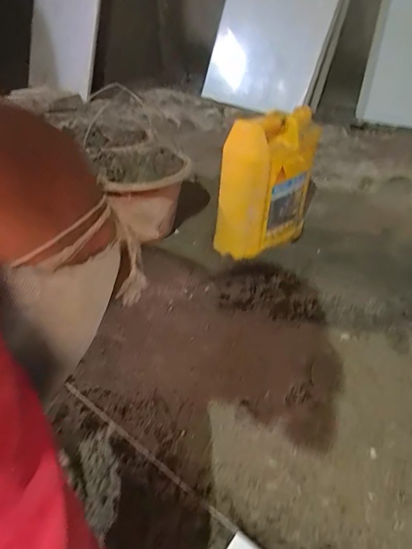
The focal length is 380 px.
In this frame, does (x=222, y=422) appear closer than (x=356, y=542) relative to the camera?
No

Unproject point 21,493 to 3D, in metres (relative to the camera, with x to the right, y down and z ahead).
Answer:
(-0.076, 0.090, 0.156)

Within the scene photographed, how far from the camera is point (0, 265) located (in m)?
0.17

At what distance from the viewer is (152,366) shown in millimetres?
599

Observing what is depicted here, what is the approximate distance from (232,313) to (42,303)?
1.675ft

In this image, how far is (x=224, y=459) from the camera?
1.571 ft

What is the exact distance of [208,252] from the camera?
86.5 cm

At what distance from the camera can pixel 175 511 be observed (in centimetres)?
40.4

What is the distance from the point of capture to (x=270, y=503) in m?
0.44

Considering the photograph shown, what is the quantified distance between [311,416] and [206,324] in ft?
0.78

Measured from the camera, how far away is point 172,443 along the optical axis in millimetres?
487

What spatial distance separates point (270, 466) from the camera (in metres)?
0.47

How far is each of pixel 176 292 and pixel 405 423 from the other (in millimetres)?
419

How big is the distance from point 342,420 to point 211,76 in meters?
2.48

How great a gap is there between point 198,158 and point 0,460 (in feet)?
4.65

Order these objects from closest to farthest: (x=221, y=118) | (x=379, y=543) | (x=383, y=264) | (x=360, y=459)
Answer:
(x=379, y=543) < (x=360, y=459) < (x=383, y=264) < (x=221, y=118)

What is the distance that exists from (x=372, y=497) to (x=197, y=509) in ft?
0.68

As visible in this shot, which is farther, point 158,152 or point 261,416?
point 158,152

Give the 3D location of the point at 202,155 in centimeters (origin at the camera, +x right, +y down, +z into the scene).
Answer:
(-1.3, -46.6, 148.1)

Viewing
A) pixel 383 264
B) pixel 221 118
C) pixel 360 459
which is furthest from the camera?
pixel 221 118

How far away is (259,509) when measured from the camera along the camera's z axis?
0.43m

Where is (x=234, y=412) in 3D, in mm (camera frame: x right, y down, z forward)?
(39, 193, 530)

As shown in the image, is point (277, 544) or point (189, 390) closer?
point (277, 544)
